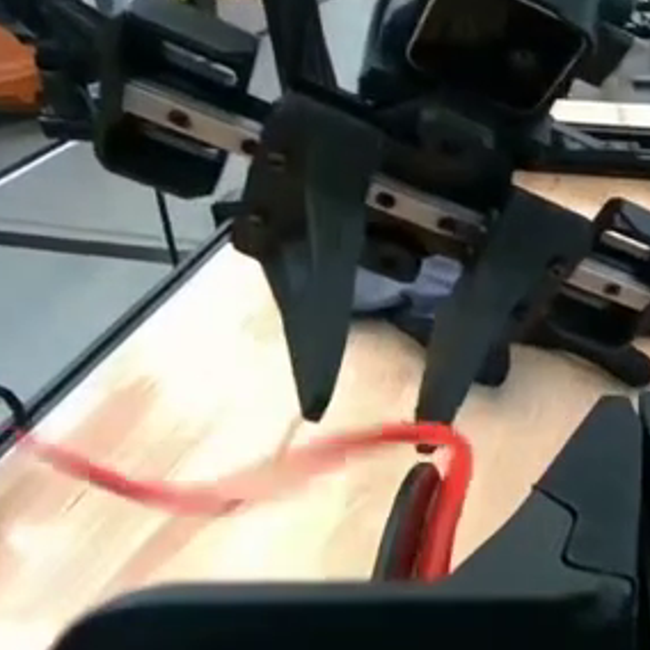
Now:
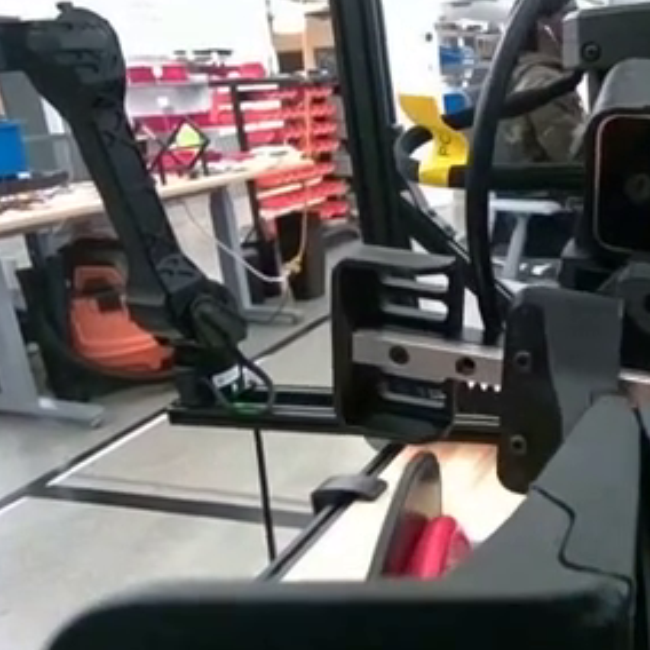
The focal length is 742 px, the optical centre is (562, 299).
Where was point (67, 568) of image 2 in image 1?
out of view
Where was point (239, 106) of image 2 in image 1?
out of view
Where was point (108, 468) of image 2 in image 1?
out of view
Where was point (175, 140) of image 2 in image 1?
out of view
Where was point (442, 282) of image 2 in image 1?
moved
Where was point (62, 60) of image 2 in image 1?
out of view
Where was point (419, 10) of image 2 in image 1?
out of view
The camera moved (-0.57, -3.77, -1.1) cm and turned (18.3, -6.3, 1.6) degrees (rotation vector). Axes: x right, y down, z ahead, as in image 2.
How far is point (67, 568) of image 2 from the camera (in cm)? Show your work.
In image 1: out of view, so can't triangulate
Depth by eye ≈ 182.7 cm
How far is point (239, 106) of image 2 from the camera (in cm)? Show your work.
In image 1: out of view, so can't triangulate
Depth by eye ≈ 393.8 cm
